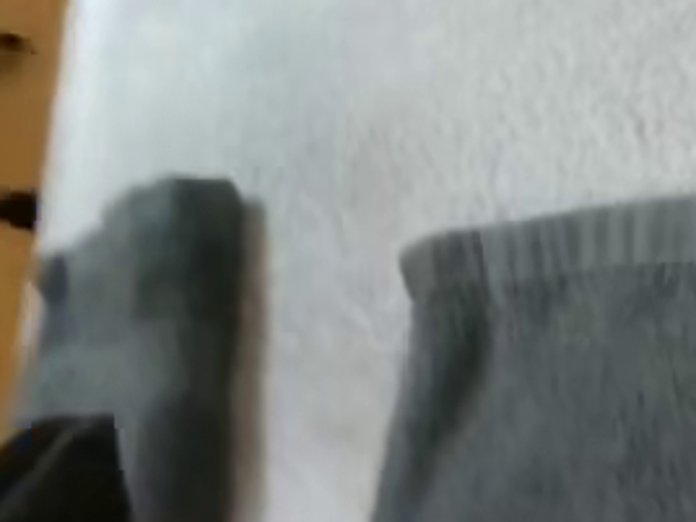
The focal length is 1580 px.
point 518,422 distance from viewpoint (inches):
14.1
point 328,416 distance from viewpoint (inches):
17.2
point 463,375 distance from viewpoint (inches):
15.0
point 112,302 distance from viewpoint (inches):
20.5
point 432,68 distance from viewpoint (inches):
16.1
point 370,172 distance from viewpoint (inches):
17.0
